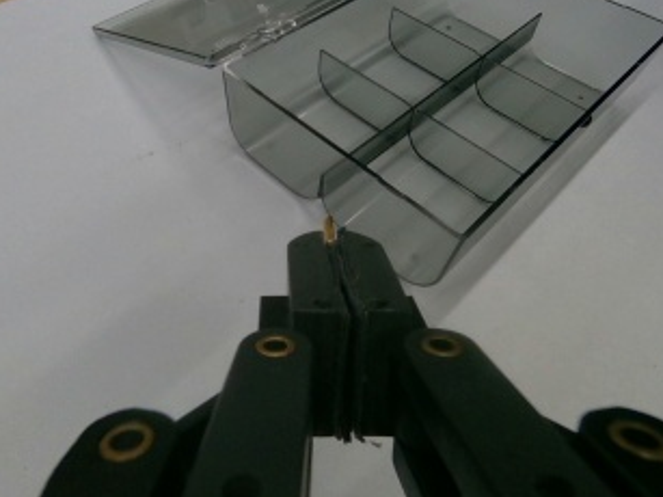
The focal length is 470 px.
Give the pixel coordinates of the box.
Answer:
[461,115]

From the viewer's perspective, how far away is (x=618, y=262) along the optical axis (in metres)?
0.21

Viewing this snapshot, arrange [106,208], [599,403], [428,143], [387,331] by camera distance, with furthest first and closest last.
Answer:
[428,143]
[106,208]
[599,403]
[387,331]

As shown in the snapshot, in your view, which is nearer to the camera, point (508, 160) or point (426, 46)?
point (508, 160)

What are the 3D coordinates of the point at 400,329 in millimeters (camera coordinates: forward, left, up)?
(81, -11, -14)

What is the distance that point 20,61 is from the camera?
24.9cm

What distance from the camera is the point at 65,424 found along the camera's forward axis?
0.15 m

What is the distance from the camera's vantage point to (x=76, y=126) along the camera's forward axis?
0.23 metres

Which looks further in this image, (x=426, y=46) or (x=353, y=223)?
(x=426, y=46)

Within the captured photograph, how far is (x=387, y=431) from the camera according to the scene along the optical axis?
81 mm

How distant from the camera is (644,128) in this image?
0.27 meters

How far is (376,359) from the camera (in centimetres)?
8.0

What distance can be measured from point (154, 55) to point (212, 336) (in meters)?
0.18

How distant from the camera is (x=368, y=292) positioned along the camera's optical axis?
8.5 centimetres

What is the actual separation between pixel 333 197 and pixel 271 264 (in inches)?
1.55

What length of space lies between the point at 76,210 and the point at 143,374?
0.278 feet

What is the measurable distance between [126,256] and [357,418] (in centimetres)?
14.3

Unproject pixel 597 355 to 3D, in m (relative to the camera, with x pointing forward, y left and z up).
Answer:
(0.189, -0.100, -0.041)
